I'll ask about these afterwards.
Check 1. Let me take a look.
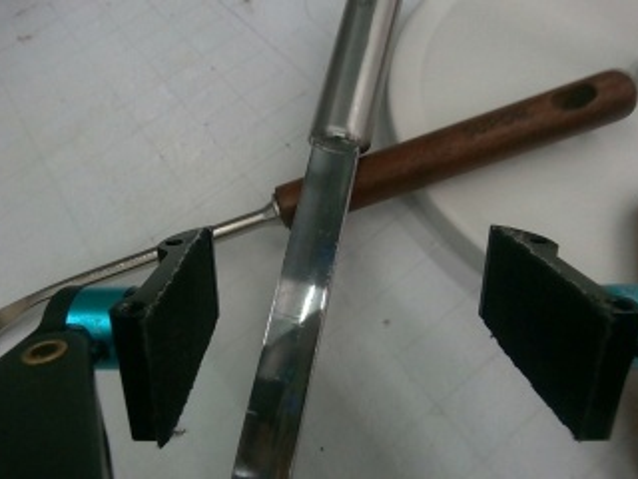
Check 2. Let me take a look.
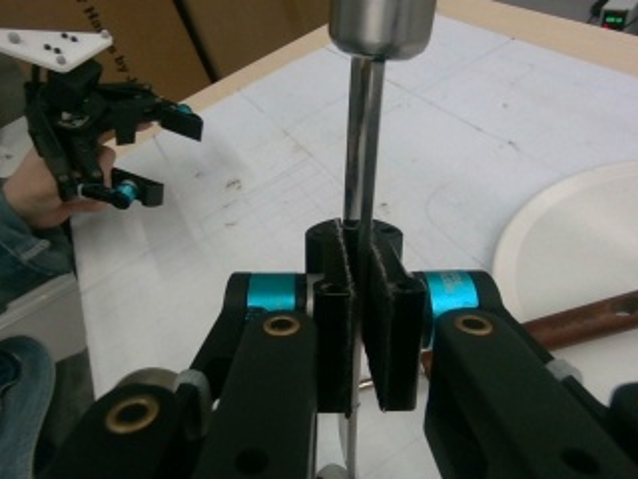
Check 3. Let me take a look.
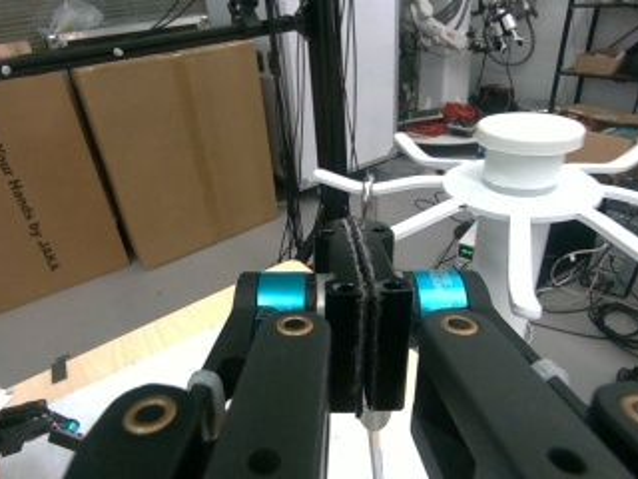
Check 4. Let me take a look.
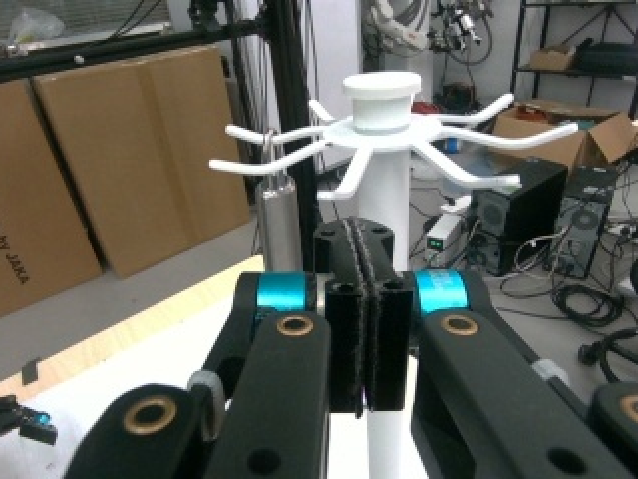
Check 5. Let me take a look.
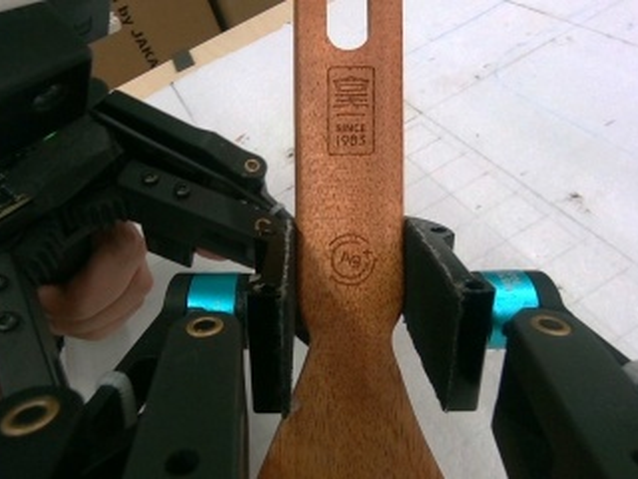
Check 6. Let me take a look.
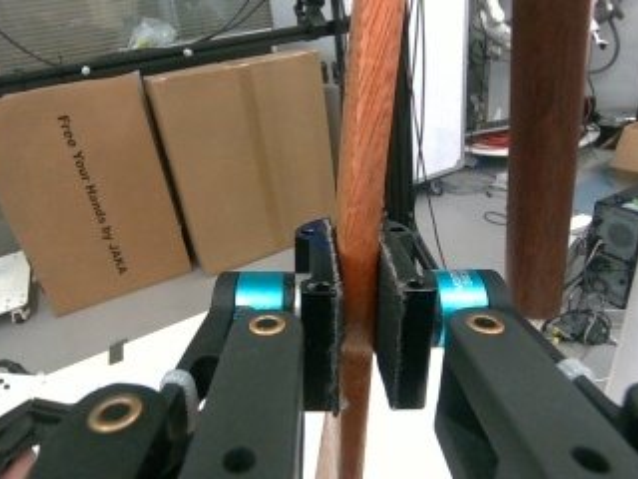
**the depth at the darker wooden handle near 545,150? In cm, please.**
11

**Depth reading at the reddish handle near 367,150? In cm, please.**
9

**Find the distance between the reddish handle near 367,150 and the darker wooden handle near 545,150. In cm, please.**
5

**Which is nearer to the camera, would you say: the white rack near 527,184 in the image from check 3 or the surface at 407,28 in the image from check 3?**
white rack near 527,184 in the image from check 3

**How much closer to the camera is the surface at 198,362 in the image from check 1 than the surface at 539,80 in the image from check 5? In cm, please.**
18

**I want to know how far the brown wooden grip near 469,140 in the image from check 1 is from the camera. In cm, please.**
15

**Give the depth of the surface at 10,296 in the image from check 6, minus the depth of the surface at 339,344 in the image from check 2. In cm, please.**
189

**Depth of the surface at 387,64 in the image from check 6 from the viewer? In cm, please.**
8

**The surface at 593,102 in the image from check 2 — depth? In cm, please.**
37

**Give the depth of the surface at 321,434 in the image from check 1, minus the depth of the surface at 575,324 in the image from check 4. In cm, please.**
-137

